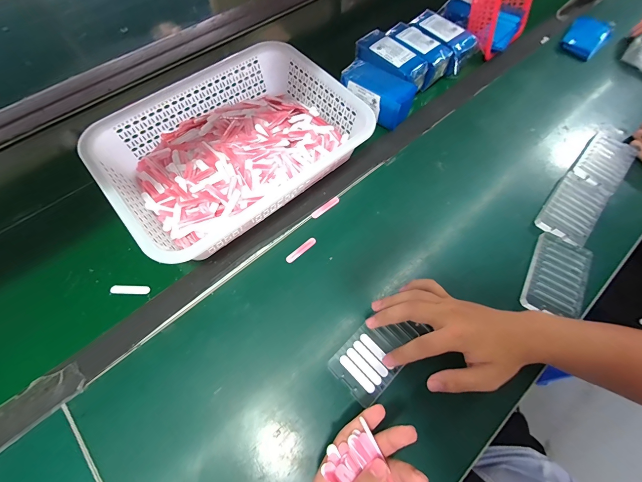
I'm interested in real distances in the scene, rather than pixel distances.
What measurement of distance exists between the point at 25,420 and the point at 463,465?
1.586ft

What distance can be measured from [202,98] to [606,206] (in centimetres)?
67.5

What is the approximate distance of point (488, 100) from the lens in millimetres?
560

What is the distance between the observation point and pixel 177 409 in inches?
13.34

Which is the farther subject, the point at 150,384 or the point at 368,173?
the point at 368,173

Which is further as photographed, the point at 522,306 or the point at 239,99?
the point at 239,99

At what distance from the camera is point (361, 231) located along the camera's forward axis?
433 mm

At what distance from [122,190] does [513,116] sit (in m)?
0.665

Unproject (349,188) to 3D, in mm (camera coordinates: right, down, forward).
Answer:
(46, -82, 466)

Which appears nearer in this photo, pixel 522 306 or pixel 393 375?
pixel 393 375

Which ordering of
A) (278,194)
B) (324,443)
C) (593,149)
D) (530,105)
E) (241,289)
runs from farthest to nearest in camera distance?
(530,105) → (593,149) → (278,194) → (241,289) → (324,443)

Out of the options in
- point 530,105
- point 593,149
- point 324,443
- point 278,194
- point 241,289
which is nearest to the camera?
point 324,443

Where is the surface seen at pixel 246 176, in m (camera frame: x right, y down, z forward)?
(-0.115, -0.099, 0.455)

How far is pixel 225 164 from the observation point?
459 millimetres

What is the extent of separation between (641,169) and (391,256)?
0.488 m

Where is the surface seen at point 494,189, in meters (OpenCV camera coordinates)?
(0.280, -0.084, 0.478)

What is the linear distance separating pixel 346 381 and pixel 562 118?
0.617 metres

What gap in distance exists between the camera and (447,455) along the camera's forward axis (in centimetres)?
32.5

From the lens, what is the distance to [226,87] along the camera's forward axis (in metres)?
0.498

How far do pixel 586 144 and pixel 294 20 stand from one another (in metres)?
1.334

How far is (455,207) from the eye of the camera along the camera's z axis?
46.3 cm

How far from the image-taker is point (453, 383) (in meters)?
0.296

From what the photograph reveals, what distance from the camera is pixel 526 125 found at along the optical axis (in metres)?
0.535
